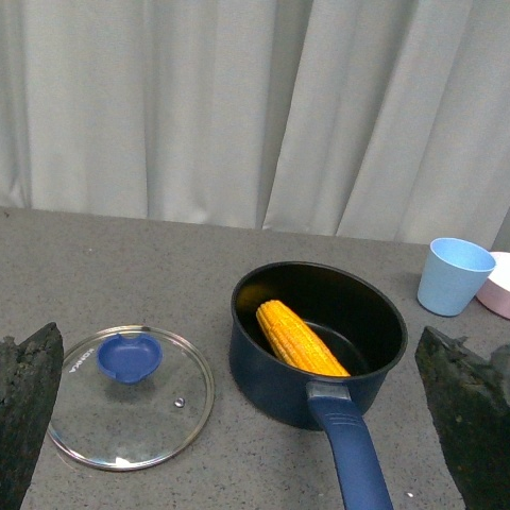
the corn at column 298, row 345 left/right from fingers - 3.4in right
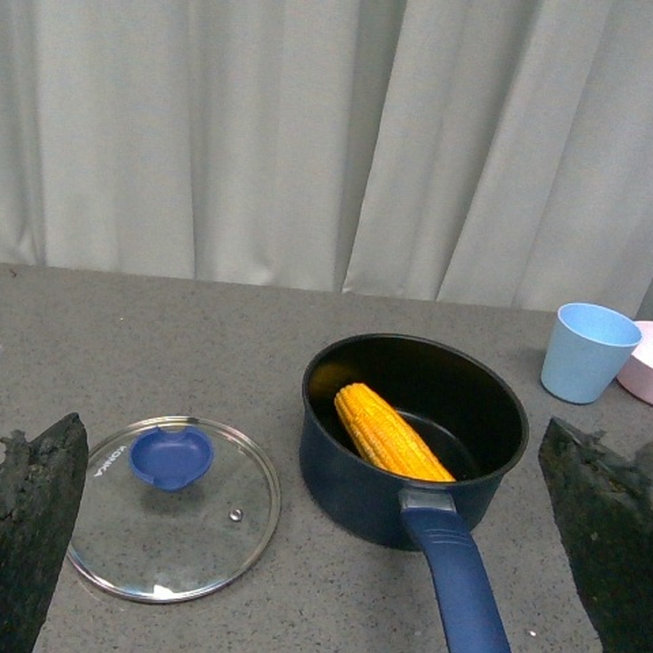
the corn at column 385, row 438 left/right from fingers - 3.4in right
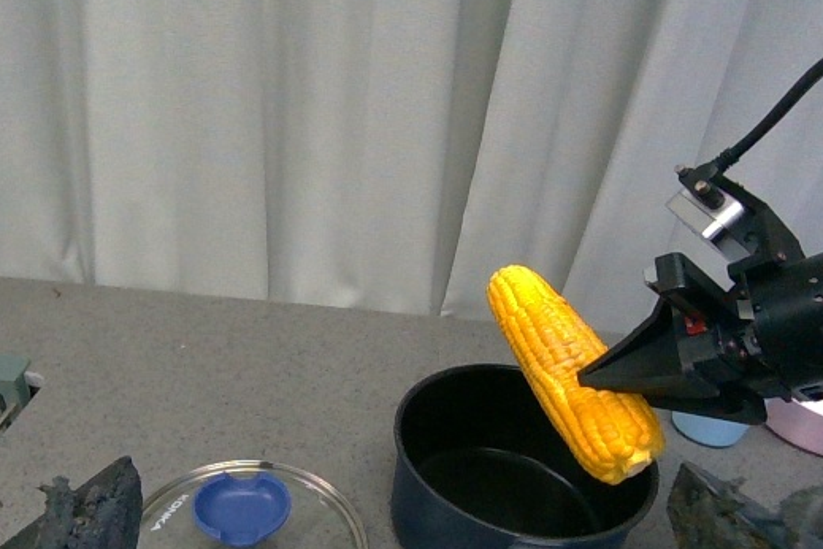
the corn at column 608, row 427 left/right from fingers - 5.0in right
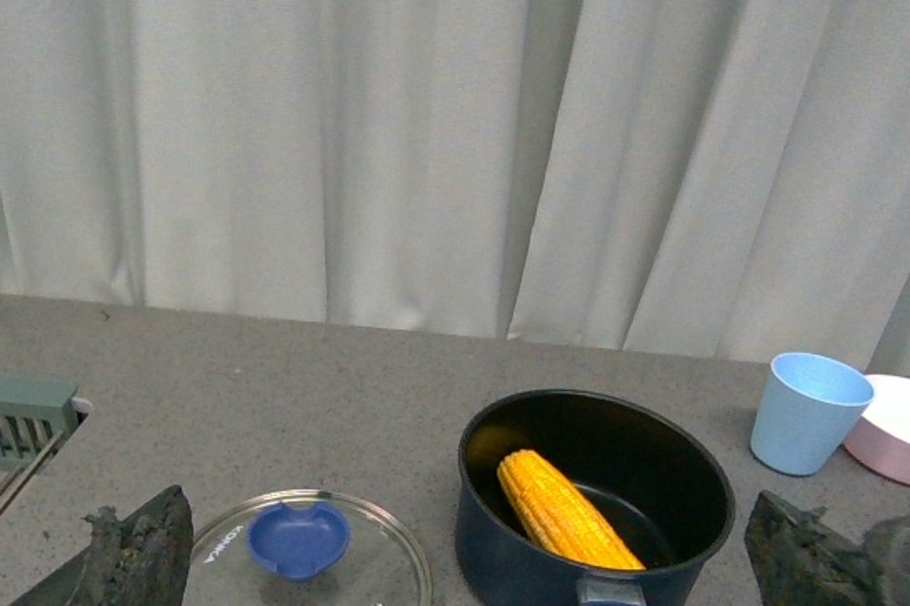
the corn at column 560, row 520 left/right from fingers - 3.5in right
